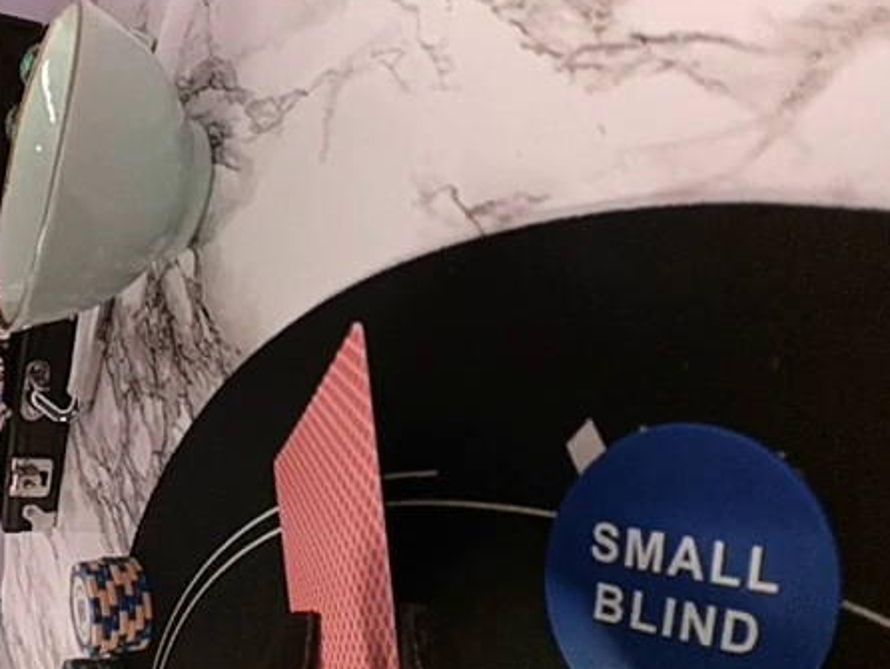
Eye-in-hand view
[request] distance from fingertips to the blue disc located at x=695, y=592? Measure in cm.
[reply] 4.9cm
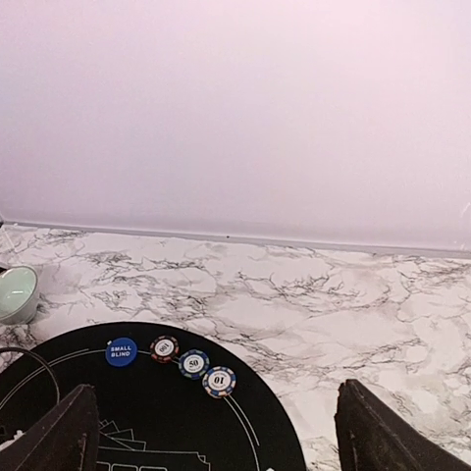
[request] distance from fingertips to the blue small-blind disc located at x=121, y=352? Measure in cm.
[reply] 40.3cm
